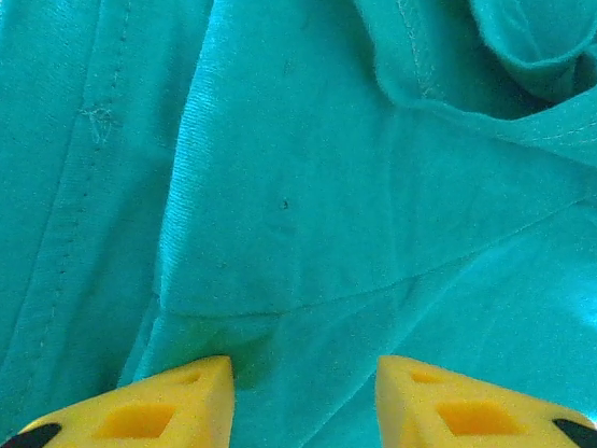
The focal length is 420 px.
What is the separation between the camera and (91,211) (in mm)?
87

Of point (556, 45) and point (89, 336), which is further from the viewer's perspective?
point (556, 45)

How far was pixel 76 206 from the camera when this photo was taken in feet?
0.283

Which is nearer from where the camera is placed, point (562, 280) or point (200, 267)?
point (200, 267)

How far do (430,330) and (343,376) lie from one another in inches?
1.27

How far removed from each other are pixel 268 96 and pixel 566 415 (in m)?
0.079

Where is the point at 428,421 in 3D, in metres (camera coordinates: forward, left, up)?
(0.064, -0.020, -0.030)

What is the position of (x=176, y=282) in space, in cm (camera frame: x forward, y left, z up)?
(8.7, 2.5, -1.2)

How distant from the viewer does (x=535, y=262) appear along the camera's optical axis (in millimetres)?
141

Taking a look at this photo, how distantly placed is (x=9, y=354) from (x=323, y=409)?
0.249 ft

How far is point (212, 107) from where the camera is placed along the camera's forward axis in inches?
3.37

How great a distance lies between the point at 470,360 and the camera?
14.1cm

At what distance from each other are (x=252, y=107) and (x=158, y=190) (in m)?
0.027

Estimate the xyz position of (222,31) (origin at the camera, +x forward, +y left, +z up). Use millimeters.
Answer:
(86, 16, 40)

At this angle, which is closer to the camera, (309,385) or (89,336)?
(89,336)

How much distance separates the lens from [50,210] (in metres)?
0.085

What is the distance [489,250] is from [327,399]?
66 millimetres

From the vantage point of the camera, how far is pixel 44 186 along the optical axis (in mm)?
84

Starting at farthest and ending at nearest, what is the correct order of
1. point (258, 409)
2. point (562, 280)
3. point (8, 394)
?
1. point (562, 280)
2. point (258, 409)
3. point (8, 394)

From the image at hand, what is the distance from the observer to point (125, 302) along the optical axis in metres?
0.090

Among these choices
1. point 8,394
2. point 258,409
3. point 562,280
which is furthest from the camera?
point 562,280

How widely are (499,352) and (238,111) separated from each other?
12.3cm

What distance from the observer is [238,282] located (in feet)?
0.307
